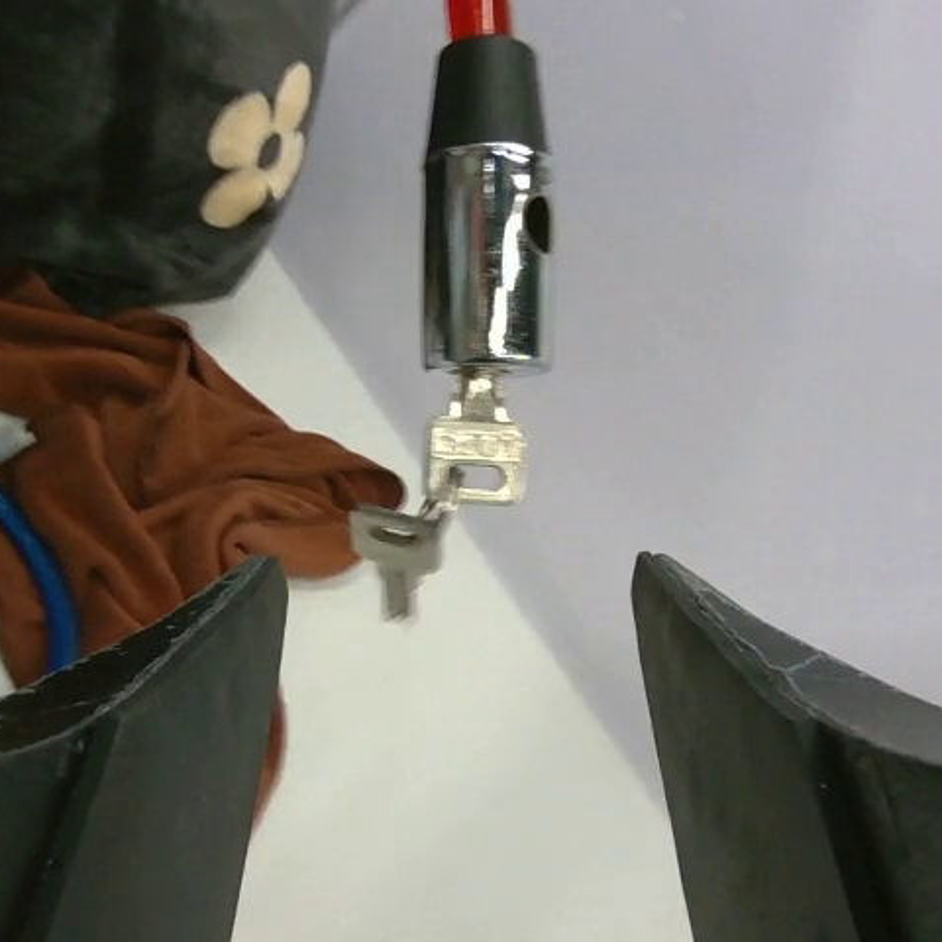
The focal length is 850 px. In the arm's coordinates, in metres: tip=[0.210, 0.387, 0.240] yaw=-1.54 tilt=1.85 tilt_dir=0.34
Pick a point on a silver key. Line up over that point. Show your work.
Silver key: pixel (475, 440)
Going straight down, the gripper lands: left of the picture
Gap right in the picture ≈ -0.012 m, after correcting for the viewing angle (in raw pixels, the point is right of the landing spot)
Gap up in the picture ≈ 0.014 m
Picture right, in the arm's axes = (cos(yaw), sin(yaw)) = (cos(-1.54), sin(-1.54)) = (0.031, -1.000)
Picture up, in the arm's axes = (-sin(yaw), cos(yaw)) = (1.000, 0.031)
Move = gap right × picture right + gap up × picture up = -0.012 × (0.031, -1.000) + 0.014 × (1.000, 0.031) = (0.014, 0.012) m
New position = tip + move = (0.210, 0.387) + (0.014, 0.012) = (0.224, 0.399) m
Distance to move = √(0.014² + 0.012²) = 0.018 m
Lined up before the move (within 0.02 m)? 0.018 < 0.02, so yes
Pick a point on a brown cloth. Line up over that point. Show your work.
Brown cloth: pixel (169, 481)
Going straight down, the gripper lands: left of the picture
Gap right in the picture ≈ -0.015 m, after correcting for the viewing angle (in raw pixels, the point is right of the landing spot)
Gap up in the picture ≈ 0.270 m
Picture right, in the arm's axes = (cos(yaw), sin(yaw)) = (cos(-1.54), sin(-1.54)) = (0.031, -1.000)
Picture up, in the arm's axes = (-sin(yaw), cos(yaw)) = (1.000, 0.031)
Move = gap right × picture right + gap up × picture up = -0.015 × (0.031, -1.000) + 0.270 × (1.000, 0.031) = (0.270, 0.023) m
New position = tip + move = (0.210, 0.387) + (0.270, 0.023) = (0.480, 0.410) m
Distance to move = √(0.270² + 0.023²) = 0.271 m
Lined up before the move (within 0.02 m)? 0.271 ≥ 0.02, so no
